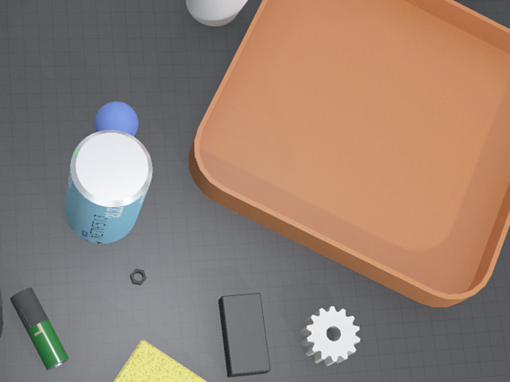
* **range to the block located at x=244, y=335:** 94.8 centimeters.
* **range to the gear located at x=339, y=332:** 96.9 centimeters.
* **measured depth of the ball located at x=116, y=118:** 96.5 centimeters.
